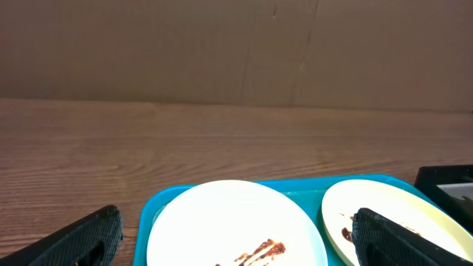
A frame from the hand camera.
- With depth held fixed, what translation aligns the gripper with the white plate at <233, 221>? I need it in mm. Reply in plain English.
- For the TCP to aim directly at the white plate at <233, 221>, the required in-plane correction is 5 millimetres to the left and 156 millimetres down.
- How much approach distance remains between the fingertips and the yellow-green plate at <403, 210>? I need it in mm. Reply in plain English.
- Along the tool axis, the yellow-green plate at <403, 210> sits beyond the tool tip by 191 millimetres.
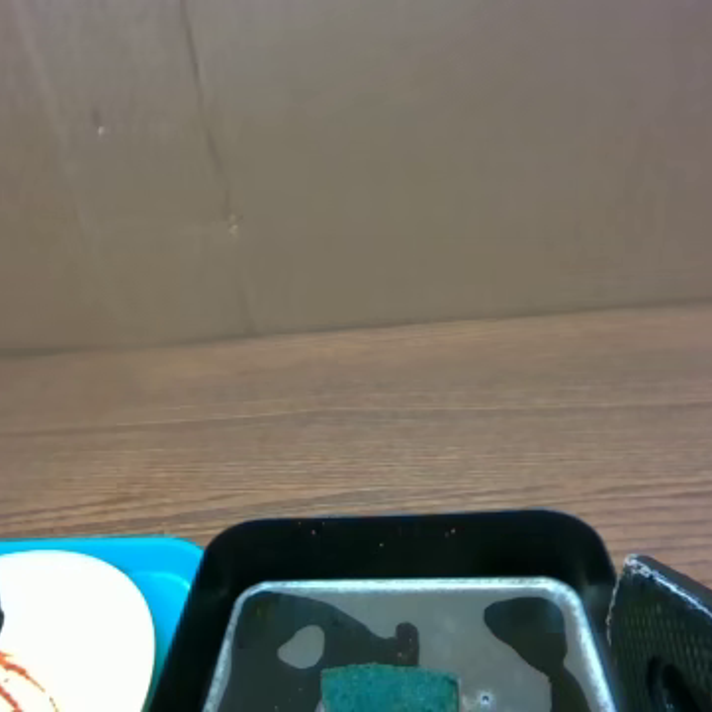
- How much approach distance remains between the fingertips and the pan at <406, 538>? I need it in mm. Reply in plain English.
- Along the tool axis, the pan at <406, 538> sits beyond the tool tip by 182 millimetres.
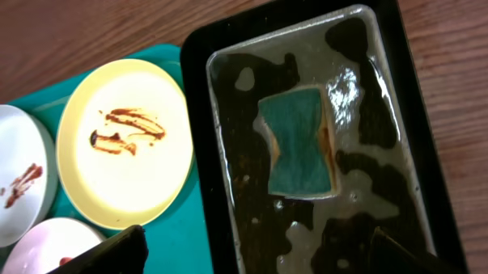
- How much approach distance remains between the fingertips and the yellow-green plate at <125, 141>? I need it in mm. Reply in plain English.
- Along the tool axis, the yellow-green plate sits beyond the tool tip by 206 millimetres.
